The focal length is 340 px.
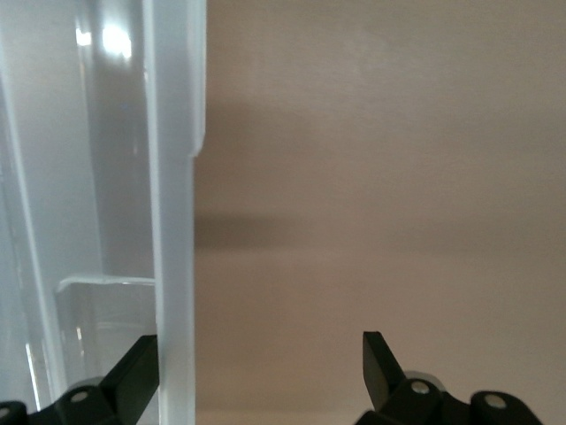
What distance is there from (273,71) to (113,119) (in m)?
0.129

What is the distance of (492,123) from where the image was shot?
0.947 feet

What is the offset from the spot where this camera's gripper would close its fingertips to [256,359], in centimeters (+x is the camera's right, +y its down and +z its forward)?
(-2.0, 9.4, 19.5)

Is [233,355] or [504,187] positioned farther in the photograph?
[233,355]

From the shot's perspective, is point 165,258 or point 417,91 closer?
point 165,258

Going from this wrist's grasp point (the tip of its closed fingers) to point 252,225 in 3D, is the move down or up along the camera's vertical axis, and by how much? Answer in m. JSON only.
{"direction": "up", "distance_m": 0.049}

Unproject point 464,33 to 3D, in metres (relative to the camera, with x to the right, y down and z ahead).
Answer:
(0.140, -0.141, 0.265)

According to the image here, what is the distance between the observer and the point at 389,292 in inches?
13.33

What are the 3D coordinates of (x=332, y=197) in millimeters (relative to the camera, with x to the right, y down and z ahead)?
(42, -15, 304)

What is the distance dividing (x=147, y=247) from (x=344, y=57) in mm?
225

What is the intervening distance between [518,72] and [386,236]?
0.565ft

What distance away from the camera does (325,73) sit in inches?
10.64

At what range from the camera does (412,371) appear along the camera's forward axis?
0.372 meters

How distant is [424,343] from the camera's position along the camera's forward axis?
361 mm

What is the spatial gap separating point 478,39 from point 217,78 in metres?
0.208

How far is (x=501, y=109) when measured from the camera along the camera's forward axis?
0.935 feet

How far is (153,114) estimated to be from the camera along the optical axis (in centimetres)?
13.1

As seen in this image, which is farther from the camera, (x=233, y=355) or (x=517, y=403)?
(x=233, y=355)

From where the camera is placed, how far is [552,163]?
30.2 centimetres

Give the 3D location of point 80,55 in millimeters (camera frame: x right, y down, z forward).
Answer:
(-149, -116, 247)

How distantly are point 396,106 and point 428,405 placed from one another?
23.9cm

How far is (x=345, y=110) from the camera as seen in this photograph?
28.0 cm

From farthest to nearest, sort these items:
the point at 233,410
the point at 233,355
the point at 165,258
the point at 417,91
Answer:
the point at 233,410 > the point at 233,355 > the point at 417,91 > the point at 165,258

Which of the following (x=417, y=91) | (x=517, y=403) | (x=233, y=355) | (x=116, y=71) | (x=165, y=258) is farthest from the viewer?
(x=233, y=355)

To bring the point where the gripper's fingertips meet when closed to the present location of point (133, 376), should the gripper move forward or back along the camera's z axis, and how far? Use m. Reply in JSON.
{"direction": "back", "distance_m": 0.041}

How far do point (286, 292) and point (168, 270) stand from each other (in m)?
0.206

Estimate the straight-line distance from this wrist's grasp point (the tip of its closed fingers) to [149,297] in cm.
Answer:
16.8
